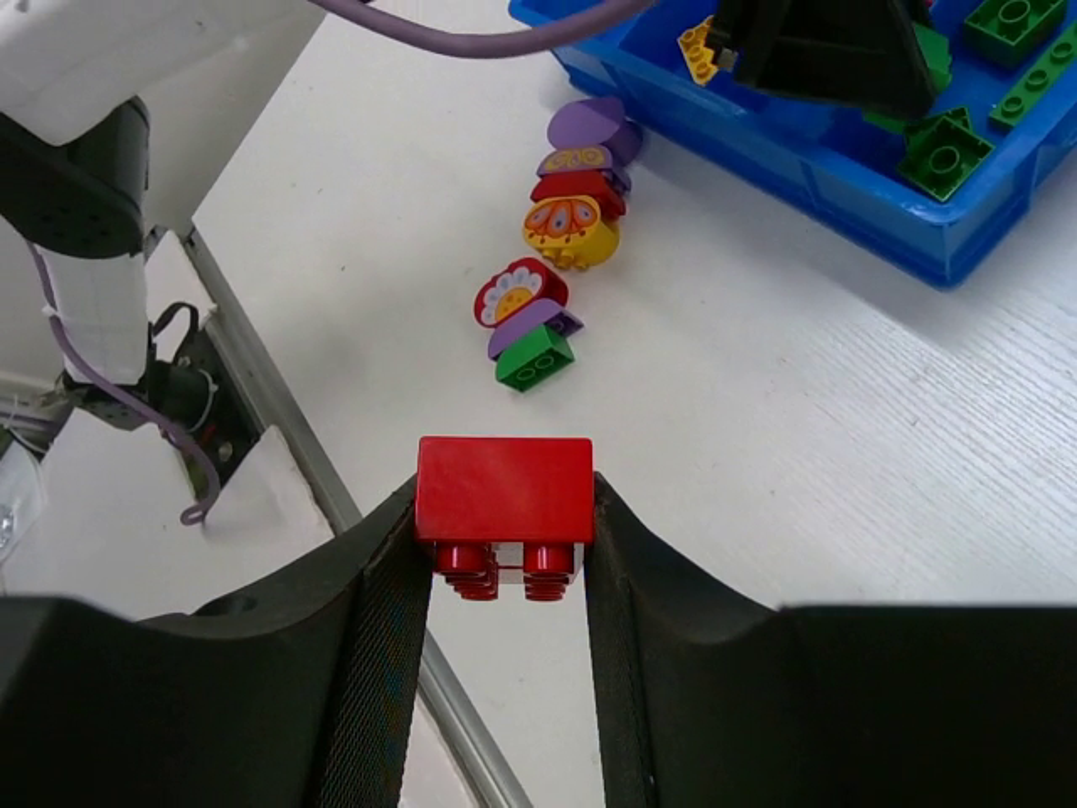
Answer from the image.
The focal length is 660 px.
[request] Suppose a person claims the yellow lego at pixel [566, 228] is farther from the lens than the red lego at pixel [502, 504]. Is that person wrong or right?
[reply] right
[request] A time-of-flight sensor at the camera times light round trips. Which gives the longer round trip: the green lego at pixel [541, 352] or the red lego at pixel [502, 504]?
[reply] the green lego
